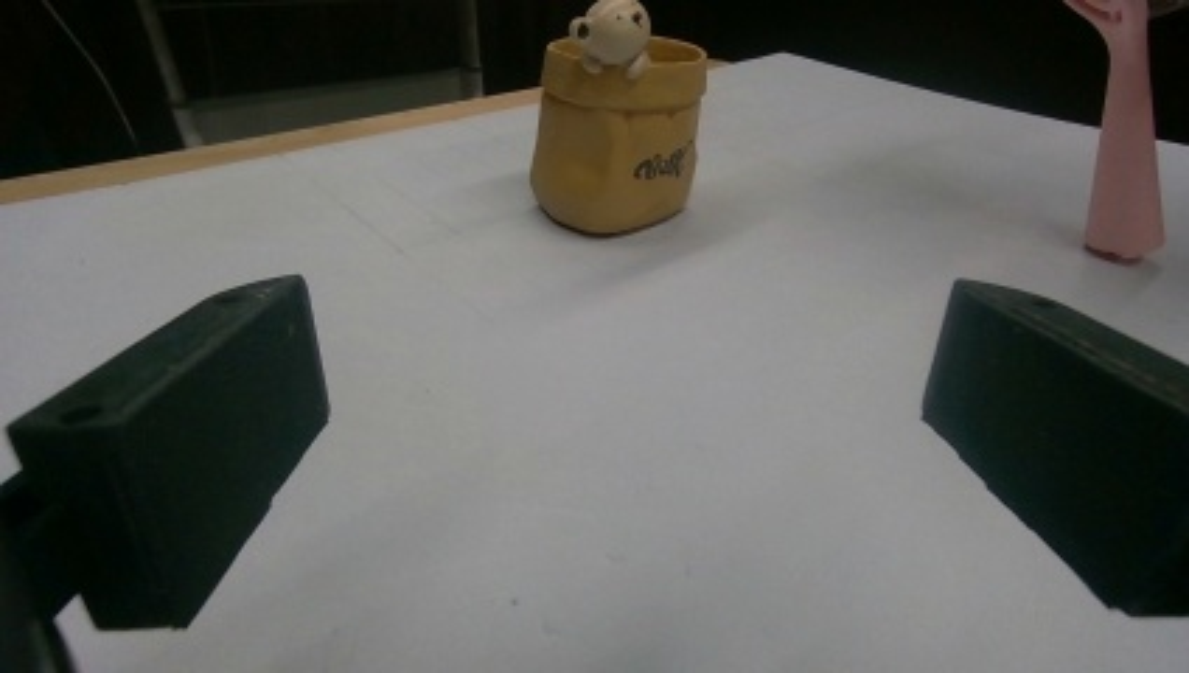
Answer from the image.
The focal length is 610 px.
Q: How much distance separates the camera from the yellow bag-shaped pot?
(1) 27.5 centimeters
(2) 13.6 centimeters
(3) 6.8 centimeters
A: 1
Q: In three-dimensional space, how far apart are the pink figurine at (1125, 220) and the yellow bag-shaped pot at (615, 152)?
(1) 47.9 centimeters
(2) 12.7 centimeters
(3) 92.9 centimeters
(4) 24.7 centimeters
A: 4
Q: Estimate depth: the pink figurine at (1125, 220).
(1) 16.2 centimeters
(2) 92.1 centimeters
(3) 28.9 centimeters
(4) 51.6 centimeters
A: 3
